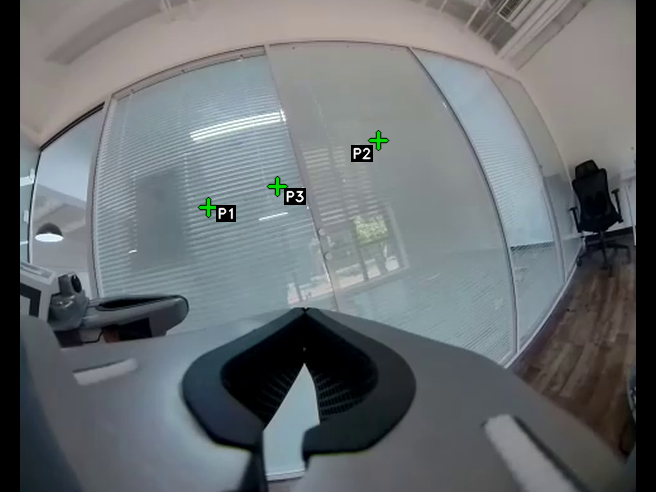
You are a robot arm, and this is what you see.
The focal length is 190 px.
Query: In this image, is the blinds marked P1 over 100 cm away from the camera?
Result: No.
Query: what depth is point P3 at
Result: 66.0 cm.
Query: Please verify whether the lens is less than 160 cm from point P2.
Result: Yes.
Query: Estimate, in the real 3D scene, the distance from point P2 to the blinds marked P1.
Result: 74.5 cm.
